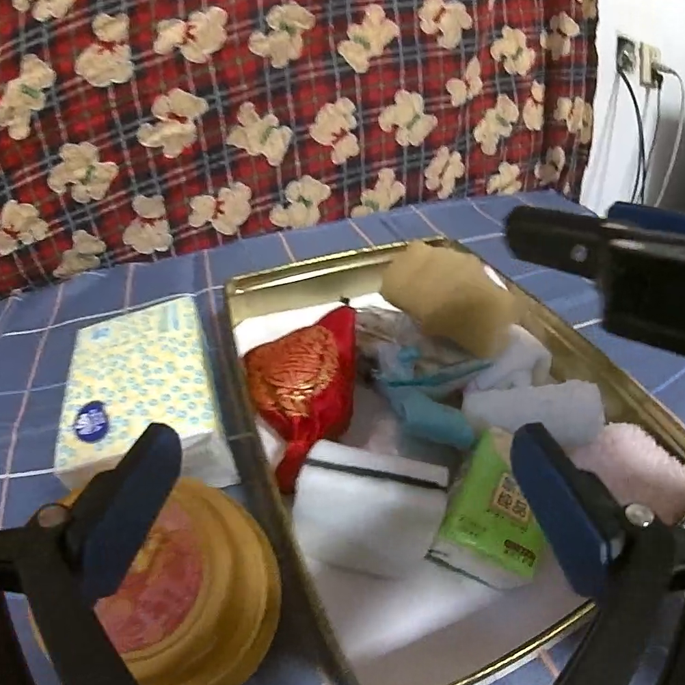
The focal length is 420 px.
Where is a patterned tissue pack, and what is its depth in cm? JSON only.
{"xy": [137, 372], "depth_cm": 21.4}
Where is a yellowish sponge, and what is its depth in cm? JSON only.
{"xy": [445, 288], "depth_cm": 21.1}
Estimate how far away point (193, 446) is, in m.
0.185
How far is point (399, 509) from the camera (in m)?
0.146
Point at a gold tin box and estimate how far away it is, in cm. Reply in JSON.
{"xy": [464, 652], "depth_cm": 12.9}
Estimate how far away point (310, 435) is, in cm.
21.0
